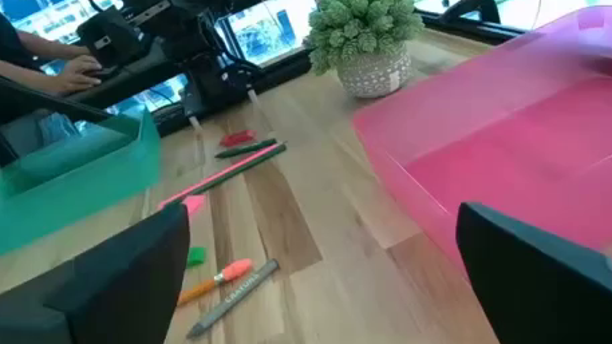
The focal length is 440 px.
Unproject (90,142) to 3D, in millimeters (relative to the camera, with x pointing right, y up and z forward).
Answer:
(-350, 48, 687)

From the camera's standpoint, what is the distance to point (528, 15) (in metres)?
2.958

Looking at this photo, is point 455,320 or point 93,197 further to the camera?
point 93,197

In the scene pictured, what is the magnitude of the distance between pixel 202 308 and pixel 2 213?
371 millimetres

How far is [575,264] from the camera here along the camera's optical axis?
0.075 meters

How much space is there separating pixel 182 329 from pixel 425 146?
26.3 centimetres

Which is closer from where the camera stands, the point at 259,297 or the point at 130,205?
the point at 259,297

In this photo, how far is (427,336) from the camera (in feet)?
0.863

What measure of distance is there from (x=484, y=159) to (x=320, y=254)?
0.162m

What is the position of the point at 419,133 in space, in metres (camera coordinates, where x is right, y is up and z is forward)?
(0.105, 0.037, 0.407)

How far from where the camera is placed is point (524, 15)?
2.978m

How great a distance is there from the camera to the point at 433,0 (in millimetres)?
3726

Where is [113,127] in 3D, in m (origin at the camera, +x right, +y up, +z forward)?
(-0.313, 0.072, 0.687)

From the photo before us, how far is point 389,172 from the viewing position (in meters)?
0.348

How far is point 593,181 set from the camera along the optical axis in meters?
0.236

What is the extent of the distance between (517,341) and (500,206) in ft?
0.853

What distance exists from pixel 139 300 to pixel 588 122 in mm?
399

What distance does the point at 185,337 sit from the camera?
32.1cm

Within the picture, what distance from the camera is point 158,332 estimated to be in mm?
88

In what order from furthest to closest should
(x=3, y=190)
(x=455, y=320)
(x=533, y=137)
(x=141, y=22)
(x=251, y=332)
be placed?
(x=3, y=190) → (x=141, y=22) → (x=533, y=137) → (x=251, y=332) → (x=455, y=320)

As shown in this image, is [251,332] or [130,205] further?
[130,205]

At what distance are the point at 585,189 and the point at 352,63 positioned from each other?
0.325 m

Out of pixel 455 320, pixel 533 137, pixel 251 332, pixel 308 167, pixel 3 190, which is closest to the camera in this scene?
pixel 455 320
